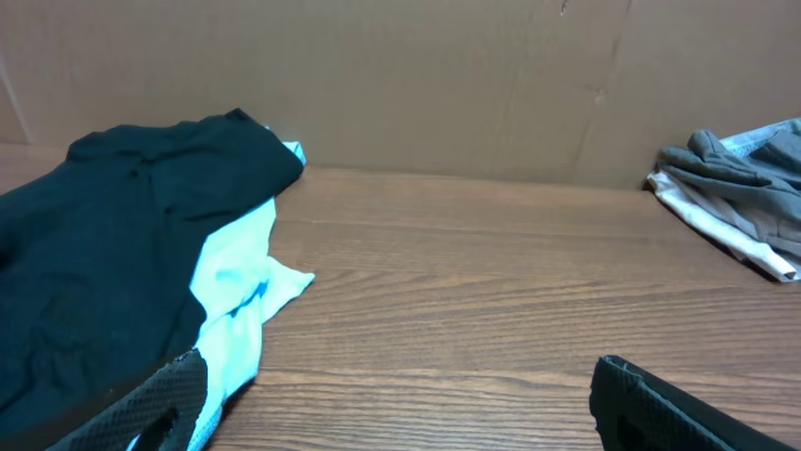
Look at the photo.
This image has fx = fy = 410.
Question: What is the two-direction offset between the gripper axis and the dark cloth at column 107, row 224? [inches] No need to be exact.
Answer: It's 10 in left and 3 in down in the gripper's frame.

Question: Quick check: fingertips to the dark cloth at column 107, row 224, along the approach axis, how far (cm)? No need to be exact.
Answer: 24 cm forward.

